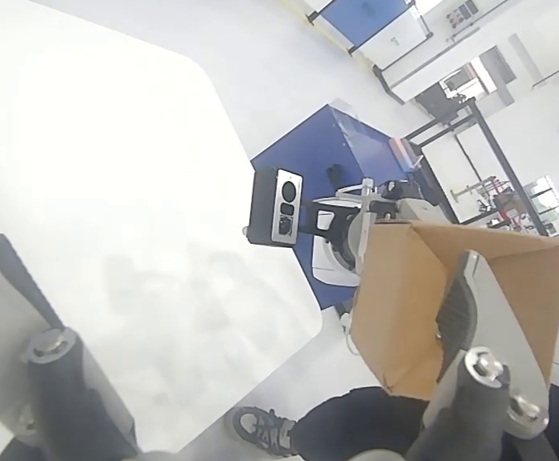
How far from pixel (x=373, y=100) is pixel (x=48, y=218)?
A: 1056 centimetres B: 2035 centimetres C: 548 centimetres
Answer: C
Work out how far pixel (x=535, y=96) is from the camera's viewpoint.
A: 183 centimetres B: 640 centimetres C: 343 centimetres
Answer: B
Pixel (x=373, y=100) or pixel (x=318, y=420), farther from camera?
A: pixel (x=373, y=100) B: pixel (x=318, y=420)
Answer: A
